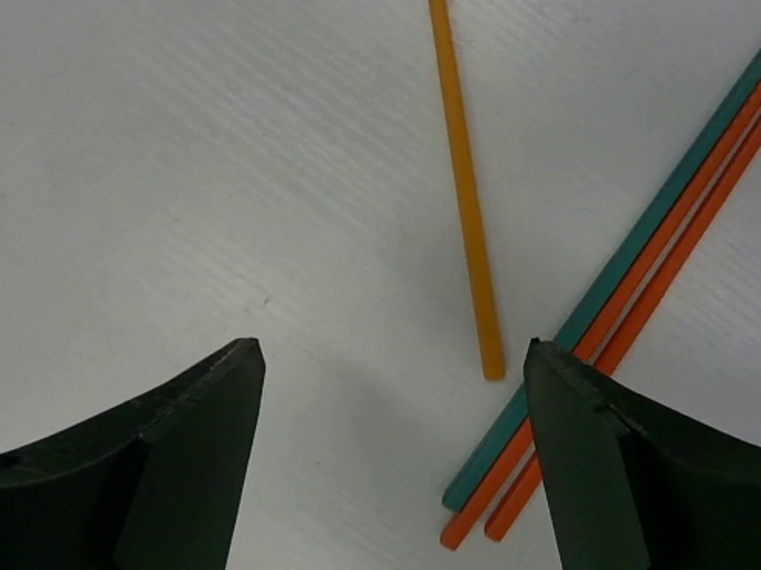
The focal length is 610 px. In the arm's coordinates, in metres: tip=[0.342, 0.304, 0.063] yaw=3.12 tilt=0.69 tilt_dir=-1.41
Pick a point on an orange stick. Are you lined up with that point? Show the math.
Orange stick: pixel (524, 487)
Where the gripper would land if lowered vertically: (416, 302)
Error right in the image ≈ 0.037 m
Error up in the image ≈ -0.063 m
Image right, in the arm's axes = (cos(yaw), sin(yaw)) = (cos(3.12), sin(3.12)) = (-1.000, 0.022)
Image up, in the arm's axes = (-sin(yaw), cos(yaw)) = (-0.022, -1.000)
Move = error right × image right + error up × image up = 0.037 × (-1.000, 0.022) + (-0.063) × (-0.022, -1.000) = (-0.036, 0.064) m
New position = tip + move = (0.342, 0.304) + (-0.036, 0.064) = (0.306, 0.368) m
Length of the move = √((-0.036)² + 0.064²) = 0.073 m
Lined up (within 0.02 m)? 0.073 ≥ 0.02, so no
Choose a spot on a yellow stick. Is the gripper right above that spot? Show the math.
Yellow stick: pixel (482, 294)
Where the gripper would land if lowered vertically: (416, 302)
Error right in the image ≈ 0.022 m
Error up in the image ≈ 0.003 m
Image right, in the arm's axes = (cos(yaw), sin(yaw)) = (cos(3.12), sin(3.12)) = (-1.000, 0.022)
Image up, in the arm's axes = (-sin(yaw), cos(yaw)) = (-0.022, -1.000)
Move = error right × image right + error up × image up = 0.022 × (-1.000, 0.022) + 0.003 × (-0.022, -1.000) = (-0.022, -0.003) m
New position = tip + move = (0.342, 0.304) + (-0.022, -0.003) = (0.320, 0.301) m
Length of the move = √((-0.022)² + (-0.003)²) = 0.022 m
Lined up (within 0.02 m)? 0.022 ≥ 0.02, so no
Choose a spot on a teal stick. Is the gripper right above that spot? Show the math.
Teal stick: pixel (493, 444)
Where the gripper would land if lowered vertically: (416, 302)
Error right in the image ≈ 0.026 m
Error up in the image ≈ -0.048 m
Image right, in the arm's axes = (cos(yaw), sin(yaw)) = (cos(3.12), sin(3.12)) = (-1.000, 0.022)
Image up, in the arm's axes = (-sin(yaw), cos(yaw)) = (-0.022, -1.000)
Move = error right × image right + error up × image up = 0.026 × (-1.000, 0.022) + (-0.048) × (-0.022, -1.000) = (-0.025, 0.049) m
New position = tip + move = (0.342, 0.304) + (-0.025, 0.049) = (0.317, 0.353) m
Length of the move = √((-0.025)² + 0.049²) = 0.055 m
Lined up (within 0.02 m)? 0.055 ≥ 0.02, so no
